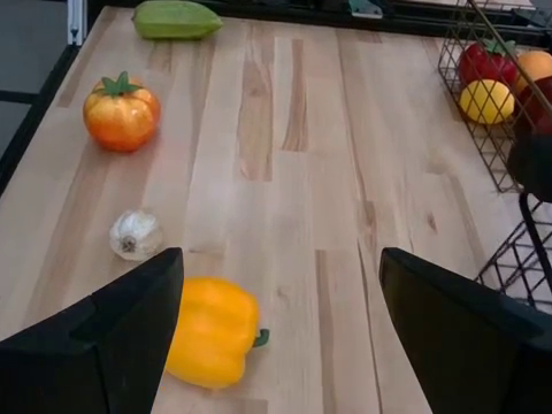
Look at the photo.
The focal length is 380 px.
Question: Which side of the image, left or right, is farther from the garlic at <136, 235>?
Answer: Right

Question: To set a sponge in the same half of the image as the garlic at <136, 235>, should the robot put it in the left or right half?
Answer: Left

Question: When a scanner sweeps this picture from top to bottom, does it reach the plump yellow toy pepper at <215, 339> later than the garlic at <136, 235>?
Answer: Yes

